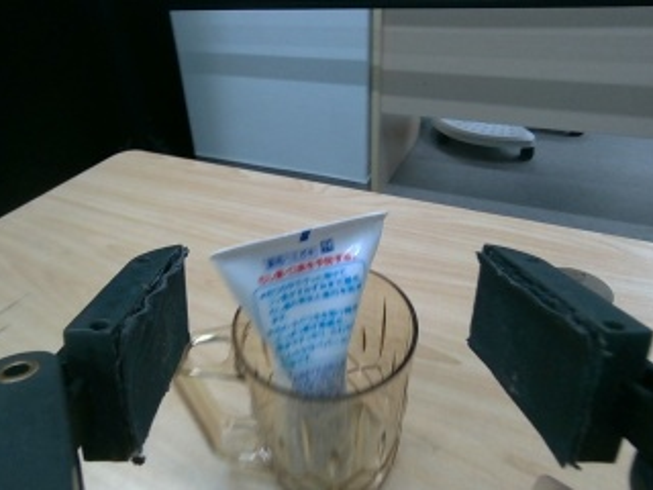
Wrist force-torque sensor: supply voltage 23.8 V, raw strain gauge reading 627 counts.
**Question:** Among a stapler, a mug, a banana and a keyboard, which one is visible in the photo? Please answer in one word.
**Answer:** Mug

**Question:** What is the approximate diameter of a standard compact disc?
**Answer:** About 12 centimetres

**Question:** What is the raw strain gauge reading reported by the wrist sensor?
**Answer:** The raw strain gauge reading is 627 counts.

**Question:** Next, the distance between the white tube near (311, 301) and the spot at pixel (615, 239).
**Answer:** 34.5 cm

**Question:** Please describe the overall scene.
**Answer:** A transparent amber mug with a handle stands on a light wooden table, holding a white tube with printed text. Two dark gripper fingers are visible on either side of it. Behind the table are pale panels and a grey floor.

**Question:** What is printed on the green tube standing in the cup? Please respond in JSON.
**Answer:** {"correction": "The tube is white, not green.", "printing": "Blue and red text"}

